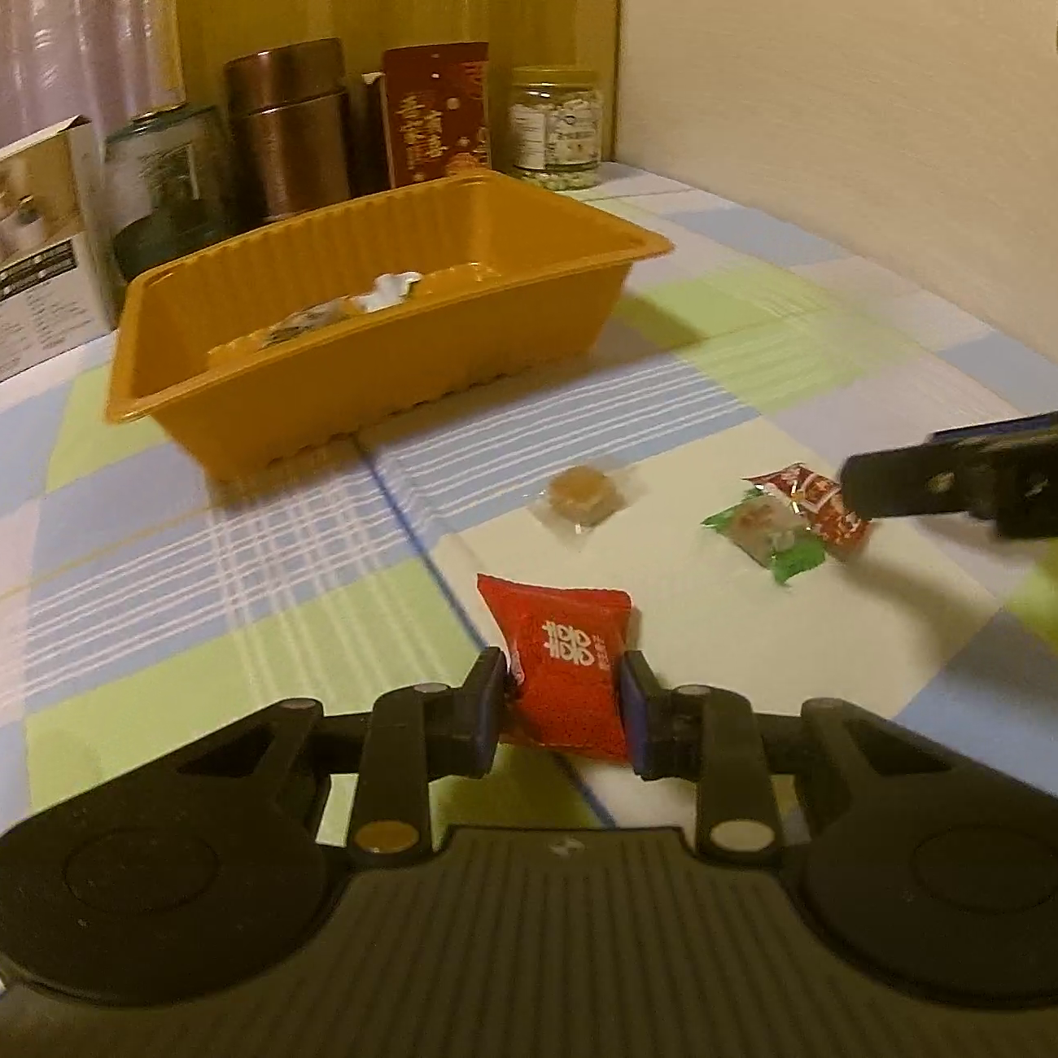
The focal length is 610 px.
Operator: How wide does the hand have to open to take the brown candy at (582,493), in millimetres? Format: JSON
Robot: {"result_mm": 28}
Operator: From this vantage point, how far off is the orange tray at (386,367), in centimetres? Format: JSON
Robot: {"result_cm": 25.5}
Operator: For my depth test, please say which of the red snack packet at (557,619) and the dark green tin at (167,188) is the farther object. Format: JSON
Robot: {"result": "dark green tin"}
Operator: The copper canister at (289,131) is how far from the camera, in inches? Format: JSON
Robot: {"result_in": 15.8}
